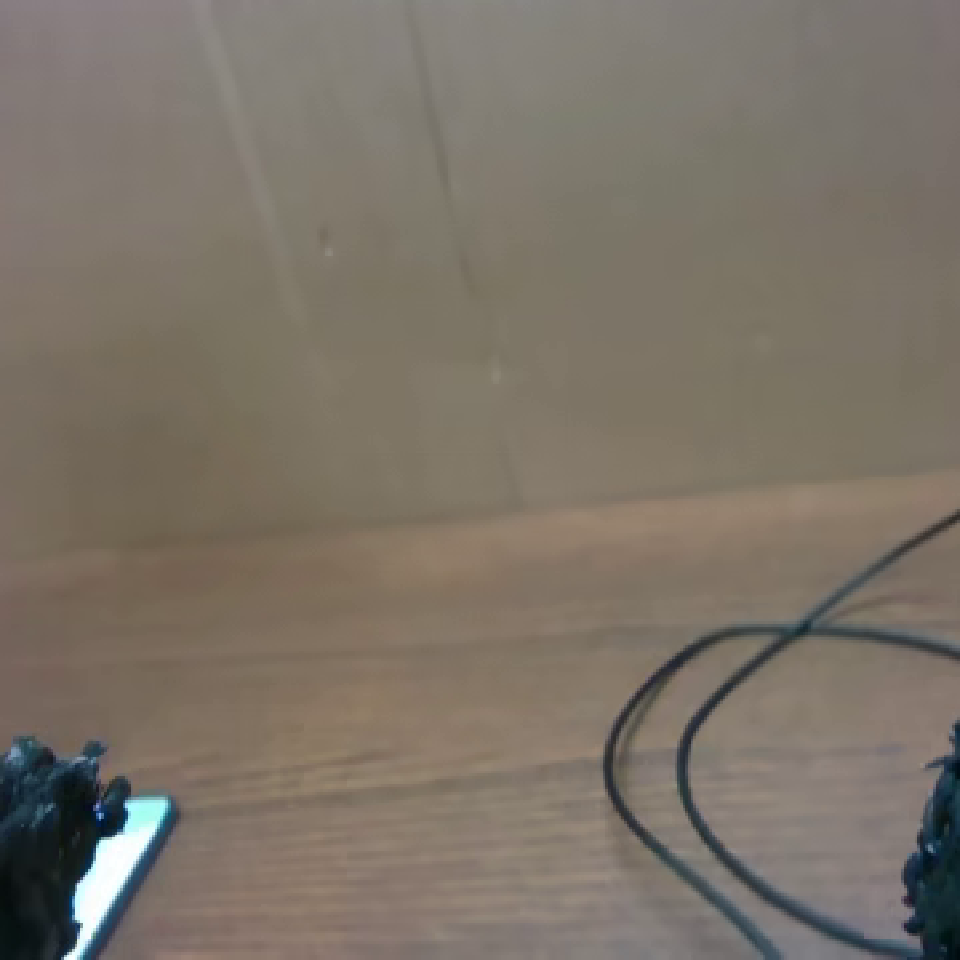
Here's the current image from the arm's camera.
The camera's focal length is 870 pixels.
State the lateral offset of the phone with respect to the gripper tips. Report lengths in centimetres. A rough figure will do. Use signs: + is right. -19
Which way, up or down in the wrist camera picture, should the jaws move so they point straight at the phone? down
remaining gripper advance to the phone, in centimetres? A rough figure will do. 27
